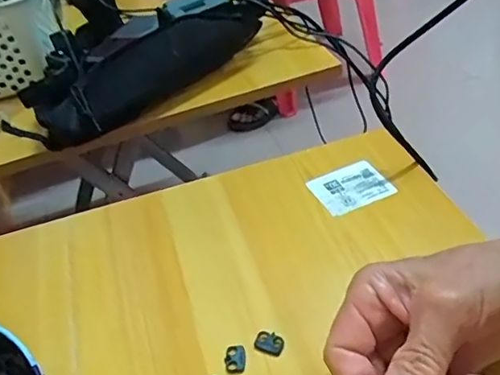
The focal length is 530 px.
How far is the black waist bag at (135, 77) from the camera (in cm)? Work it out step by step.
Edge pixels: (48, 130), (254, 11)
Actual span ≈ 26.4 cm
Span in pixels = √((254 − 48)² + (130 − 11)²) = 238 px
Depth = focal length × actual span ÷ span in pixels = 530 × 26.4 ÷ 238 = 58.8 cm
